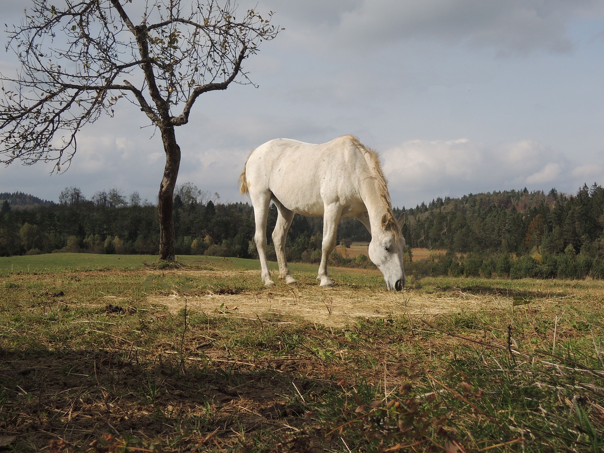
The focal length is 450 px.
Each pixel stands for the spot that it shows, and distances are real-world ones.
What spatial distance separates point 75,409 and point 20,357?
4.33 feet

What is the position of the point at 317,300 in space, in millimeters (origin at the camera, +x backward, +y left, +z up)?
(-6262, -215, -1035)

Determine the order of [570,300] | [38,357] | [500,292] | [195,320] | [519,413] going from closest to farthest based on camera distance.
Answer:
1. [519,413]
2. [38,357]
3. [195,320]
4. [570,300]
5. [500,292]

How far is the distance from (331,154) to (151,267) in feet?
26.0

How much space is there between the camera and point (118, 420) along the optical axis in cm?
237

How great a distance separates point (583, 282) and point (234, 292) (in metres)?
14.3

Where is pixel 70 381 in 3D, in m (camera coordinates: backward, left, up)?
(-2.91, 1.51, -1.01)

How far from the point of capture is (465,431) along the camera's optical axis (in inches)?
70.5

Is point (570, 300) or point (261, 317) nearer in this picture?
point (261, 317)

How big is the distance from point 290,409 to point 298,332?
171 cm

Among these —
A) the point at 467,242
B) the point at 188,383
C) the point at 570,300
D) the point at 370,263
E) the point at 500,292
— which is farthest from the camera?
the point at 467,242

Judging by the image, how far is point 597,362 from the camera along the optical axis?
258 cm

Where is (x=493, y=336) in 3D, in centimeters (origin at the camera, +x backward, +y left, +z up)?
(-376, -161, -93)

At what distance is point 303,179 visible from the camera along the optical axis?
340 inches

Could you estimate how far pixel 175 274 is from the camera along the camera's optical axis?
1197 centimetres

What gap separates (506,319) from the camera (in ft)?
15.1

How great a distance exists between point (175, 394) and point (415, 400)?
1.42 m

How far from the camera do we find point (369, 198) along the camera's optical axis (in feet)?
25.5

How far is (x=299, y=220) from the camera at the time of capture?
154ft

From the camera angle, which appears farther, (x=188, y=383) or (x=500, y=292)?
(x=500, y=292)

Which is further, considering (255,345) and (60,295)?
(60,295)

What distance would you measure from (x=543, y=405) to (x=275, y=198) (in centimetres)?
790

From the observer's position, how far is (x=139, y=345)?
3703 mm
